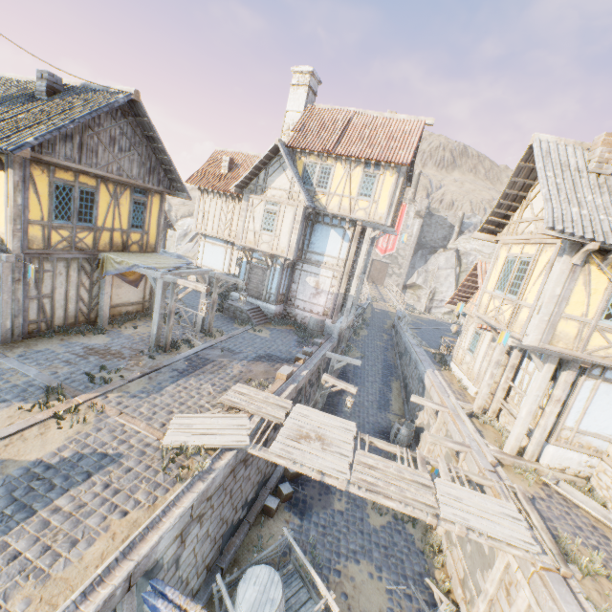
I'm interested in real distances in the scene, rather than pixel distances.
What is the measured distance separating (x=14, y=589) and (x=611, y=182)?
1525 cm

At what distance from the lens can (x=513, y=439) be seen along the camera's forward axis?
9844 mm

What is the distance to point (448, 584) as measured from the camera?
28.4ft

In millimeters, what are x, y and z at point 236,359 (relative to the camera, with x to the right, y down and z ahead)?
(-2871, 2198, 12672)

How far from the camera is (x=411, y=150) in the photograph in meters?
15.6

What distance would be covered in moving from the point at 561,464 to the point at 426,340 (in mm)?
13474

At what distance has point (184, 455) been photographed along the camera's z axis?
23.5 ft

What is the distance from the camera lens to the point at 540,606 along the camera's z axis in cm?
598

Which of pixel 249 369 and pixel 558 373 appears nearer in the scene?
pixel 558 373

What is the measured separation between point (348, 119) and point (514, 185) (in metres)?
10.5

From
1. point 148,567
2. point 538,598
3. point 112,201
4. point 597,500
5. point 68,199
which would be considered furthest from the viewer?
point 112,201

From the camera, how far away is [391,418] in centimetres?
1712

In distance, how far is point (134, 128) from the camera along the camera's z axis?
38.0ft

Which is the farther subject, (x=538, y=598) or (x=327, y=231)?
(x=327, y=231)

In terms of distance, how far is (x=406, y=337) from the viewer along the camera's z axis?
22.2 metres

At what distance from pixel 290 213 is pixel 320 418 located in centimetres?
1176

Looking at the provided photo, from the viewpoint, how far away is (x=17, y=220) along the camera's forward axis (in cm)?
930

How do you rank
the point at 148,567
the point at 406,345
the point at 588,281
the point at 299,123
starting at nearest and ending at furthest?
the point at 148,567 < the point at 588,281 < the point at 299,123 < the point at 406,345

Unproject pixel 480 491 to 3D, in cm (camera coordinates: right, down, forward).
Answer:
(503, 533, 881)

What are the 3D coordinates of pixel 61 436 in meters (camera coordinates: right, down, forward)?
(-5.51, 2.94, 6.90)

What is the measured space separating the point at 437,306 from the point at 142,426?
4732 centimetres

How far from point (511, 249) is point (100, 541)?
13.5 meters

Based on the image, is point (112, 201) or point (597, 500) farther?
point (112, 201)
